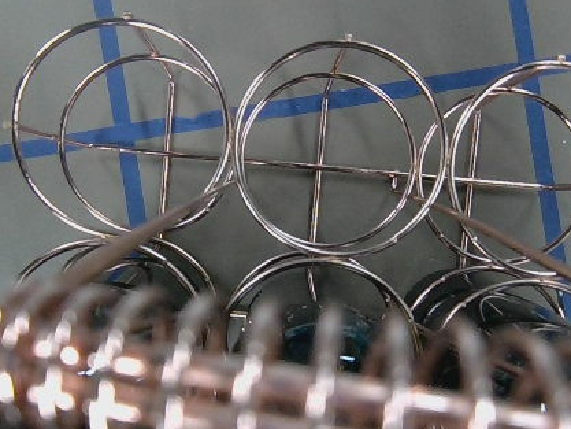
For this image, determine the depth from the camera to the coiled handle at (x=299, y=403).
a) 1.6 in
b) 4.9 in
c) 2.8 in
b
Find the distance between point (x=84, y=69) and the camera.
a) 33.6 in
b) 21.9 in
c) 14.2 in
c
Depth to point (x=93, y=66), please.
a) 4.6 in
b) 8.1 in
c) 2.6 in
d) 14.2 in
d
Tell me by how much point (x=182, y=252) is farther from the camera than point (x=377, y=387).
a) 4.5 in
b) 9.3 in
b
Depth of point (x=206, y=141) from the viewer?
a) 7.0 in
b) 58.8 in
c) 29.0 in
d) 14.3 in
d
